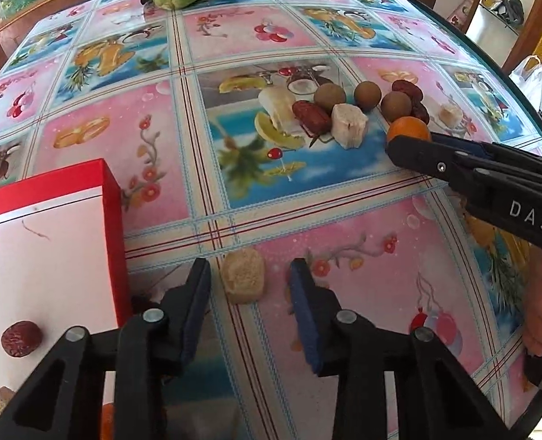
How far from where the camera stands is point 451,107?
17.8 cm

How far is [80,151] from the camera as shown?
0.473 ft

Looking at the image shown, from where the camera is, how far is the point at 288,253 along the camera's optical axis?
0.129 meters

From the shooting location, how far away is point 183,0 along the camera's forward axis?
0.231 meters

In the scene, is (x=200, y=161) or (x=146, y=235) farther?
(x=200, y=161)

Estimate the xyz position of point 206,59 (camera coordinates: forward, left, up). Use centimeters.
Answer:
(19.1, 5.3, 13.6)

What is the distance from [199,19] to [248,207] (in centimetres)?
24.4

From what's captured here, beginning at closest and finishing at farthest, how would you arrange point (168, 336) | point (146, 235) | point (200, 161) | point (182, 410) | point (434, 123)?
1. point (168, 336)
2. point (182, 410)
3. point (146, 235)
4. point (200, 161)
5. point (434, 123)

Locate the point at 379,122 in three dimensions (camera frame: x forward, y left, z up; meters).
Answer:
(0.173, -0.081, 0.070)

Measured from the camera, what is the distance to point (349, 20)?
0.834 ft

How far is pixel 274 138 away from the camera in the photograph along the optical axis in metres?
0.158

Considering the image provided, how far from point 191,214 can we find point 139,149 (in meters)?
0.060

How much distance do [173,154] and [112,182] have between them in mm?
42

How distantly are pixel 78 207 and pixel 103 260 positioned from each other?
39 millimetres

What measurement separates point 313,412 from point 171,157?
0.157 metres

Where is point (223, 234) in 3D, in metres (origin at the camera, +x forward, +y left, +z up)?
(0.131, 0.024, -0.007)

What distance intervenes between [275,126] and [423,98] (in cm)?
13.6

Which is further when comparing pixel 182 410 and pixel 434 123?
pixel 434 123

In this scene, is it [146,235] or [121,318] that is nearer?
[121,318]

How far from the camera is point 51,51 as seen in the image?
20.3 cm

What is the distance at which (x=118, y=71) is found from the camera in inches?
7.12

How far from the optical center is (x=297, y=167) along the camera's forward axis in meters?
0.151

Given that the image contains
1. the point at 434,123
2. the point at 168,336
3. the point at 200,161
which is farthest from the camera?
the point at 434,123
